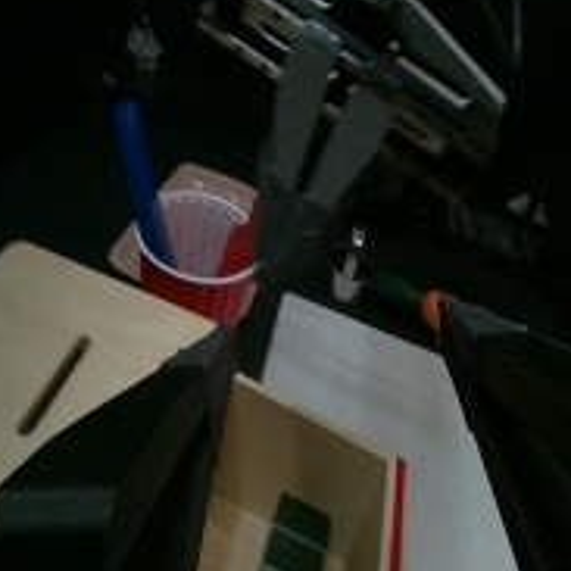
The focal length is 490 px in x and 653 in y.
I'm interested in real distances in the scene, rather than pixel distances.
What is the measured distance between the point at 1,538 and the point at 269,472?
0.787ft

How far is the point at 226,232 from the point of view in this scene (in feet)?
1.260

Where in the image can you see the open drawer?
(301,519)

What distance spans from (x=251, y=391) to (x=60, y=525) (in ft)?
0.700

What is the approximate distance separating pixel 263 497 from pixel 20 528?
25.1 centimetres

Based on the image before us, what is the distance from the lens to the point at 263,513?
317 millimetres

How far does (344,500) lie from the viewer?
0.299 m

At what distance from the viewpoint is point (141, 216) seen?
333 millimetres

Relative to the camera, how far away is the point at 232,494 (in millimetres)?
317

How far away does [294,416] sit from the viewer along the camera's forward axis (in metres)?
0.287

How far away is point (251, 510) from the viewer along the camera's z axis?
318 mm

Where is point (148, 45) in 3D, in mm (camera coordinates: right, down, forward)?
(-203, -269, 735)

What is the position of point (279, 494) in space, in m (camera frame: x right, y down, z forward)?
(-0.003, 0.097, 0.309)

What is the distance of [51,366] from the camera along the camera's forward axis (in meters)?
0.249
